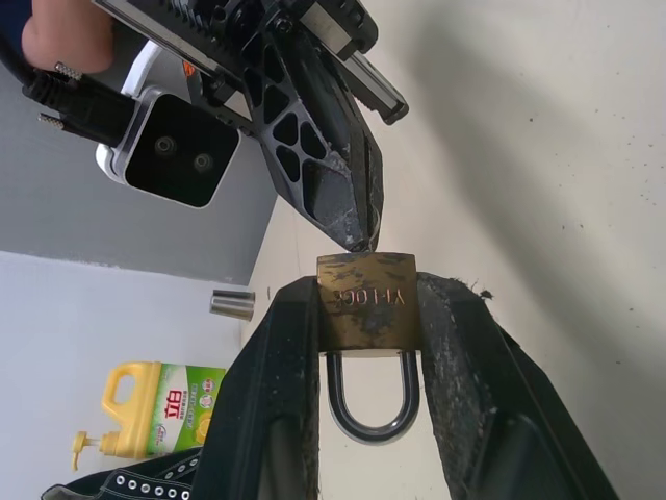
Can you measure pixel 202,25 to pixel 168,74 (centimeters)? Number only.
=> 4.3
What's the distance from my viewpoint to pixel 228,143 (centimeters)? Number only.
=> 16.6
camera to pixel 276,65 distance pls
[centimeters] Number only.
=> 10.9
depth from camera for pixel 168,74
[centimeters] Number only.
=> 15.2
